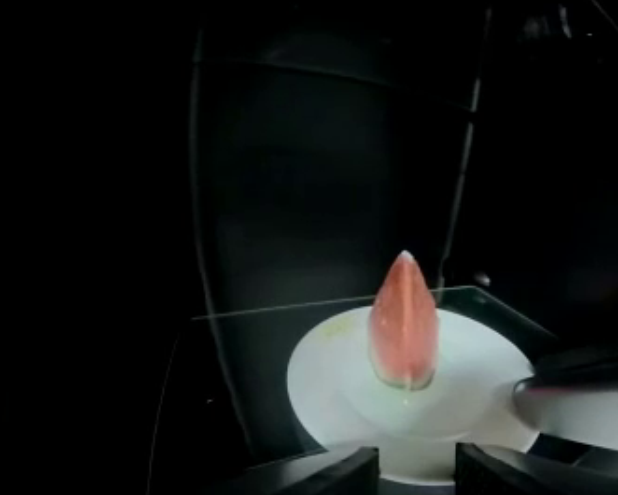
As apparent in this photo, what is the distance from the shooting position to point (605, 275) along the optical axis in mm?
140

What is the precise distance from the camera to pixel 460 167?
0.31 metres

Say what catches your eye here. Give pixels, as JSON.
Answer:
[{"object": "plate", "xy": [331, 385]}, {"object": "watermelon slice", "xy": [406, 322]}, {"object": "glass shelf", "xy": [226, 357]}]

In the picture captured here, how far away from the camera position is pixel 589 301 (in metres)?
0.15

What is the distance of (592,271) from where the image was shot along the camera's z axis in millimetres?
152

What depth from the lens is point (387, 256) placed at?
33.0cm

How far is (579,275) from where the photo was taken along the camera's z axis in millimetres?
164
